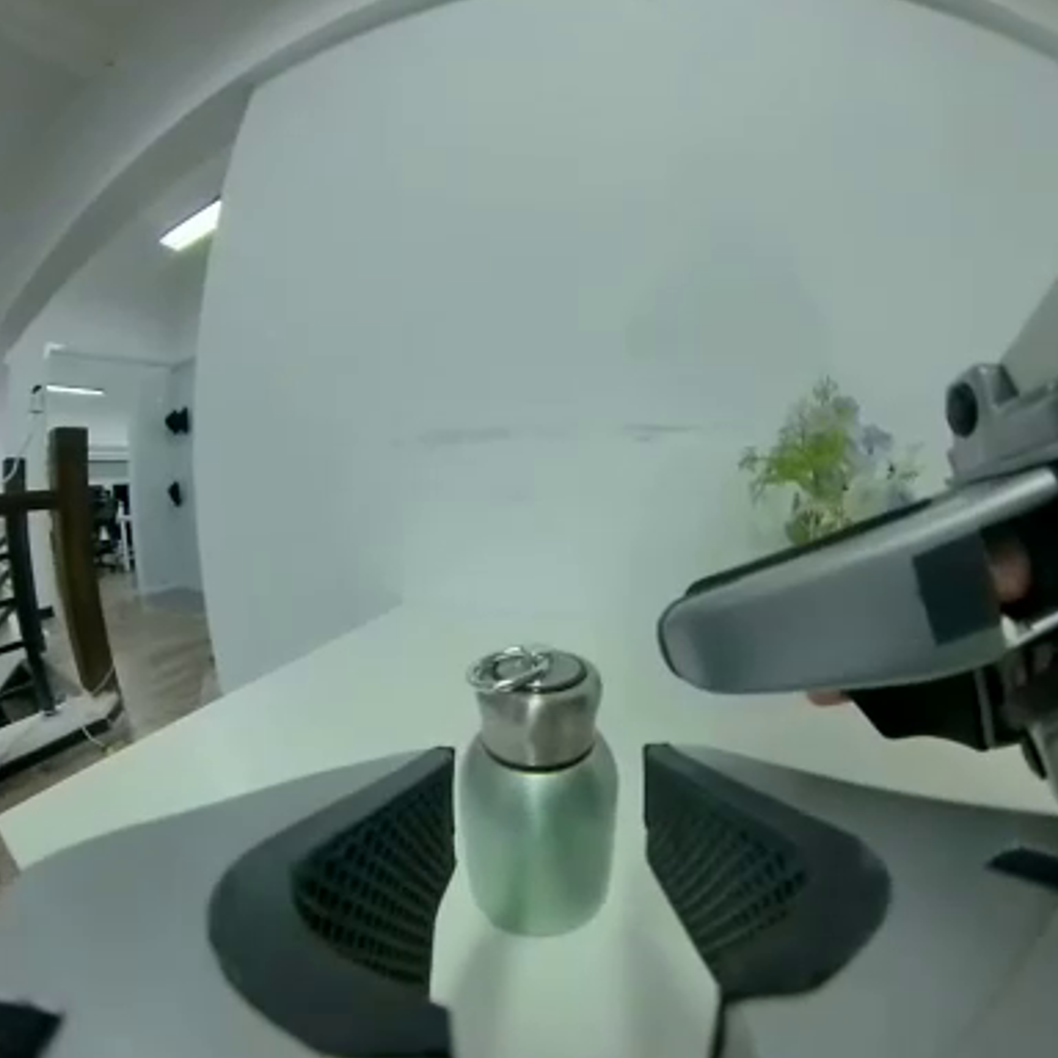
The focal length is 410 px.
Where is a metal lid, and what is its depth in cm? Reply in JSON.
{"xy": [530, 698], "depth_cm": 14.4}
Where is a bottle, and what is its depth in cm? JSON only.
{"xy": [538, 819], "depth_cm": 14.7}
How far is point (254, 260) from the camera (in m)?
0.691
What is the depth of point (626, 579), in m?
0.605
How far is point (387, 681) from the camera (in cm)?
44.9
